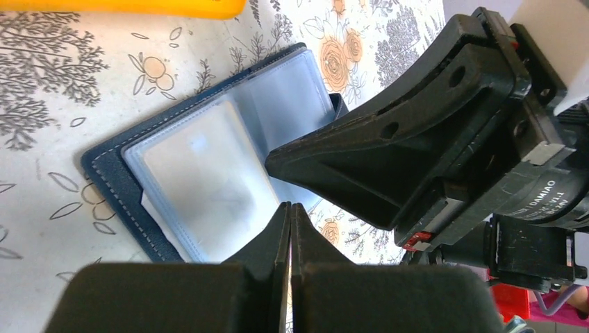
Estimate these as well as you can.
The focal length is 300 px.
Query: Which has the larger depth value, the point at (x=323, y=121) or the point at (x=321, y=289)?
Result: point at (x=323, y=121)
Query: distance from camera to the point at (x=262, y=17)? [centimetres] Just the number.
Result: 18.8
Query: quick q: the point at (x=16, y=152) farther from cam than the point at (x=341, y=164)? Yes or no?
Result: No.
Query: How far does the point at (x=456, y=221) lie from the point of view of this shot? [centimetres] Just the number.
Result: 13.3
Query: What's the 3D distance the point at (x=16, y=152) to the point at (x=456, y=221)? [centimetres] Just the number.
Result: 17.4
Query: Can you tell how far the point at (x=549, y=36) is from the camera? [centimetres] Just the number.
Result: 10.4
